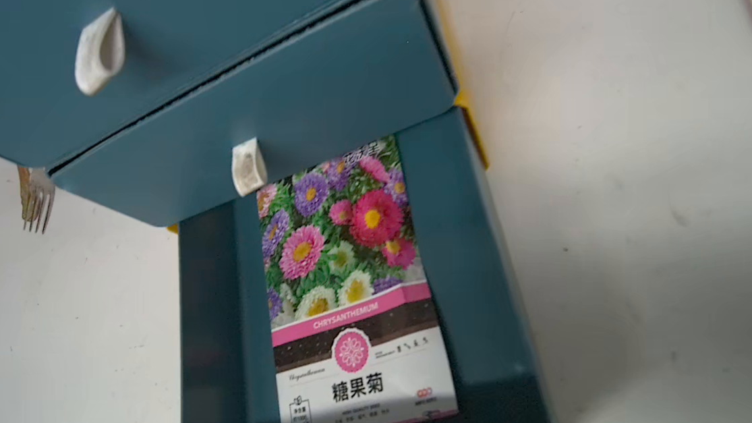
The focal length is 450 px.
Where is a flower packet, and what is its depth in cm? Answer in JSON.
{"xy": [361, 359], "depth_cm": 26.3}
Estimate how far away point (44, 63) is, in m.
0.153
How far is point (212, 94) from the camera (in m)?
0.174
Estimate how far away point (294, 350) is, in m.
0.284
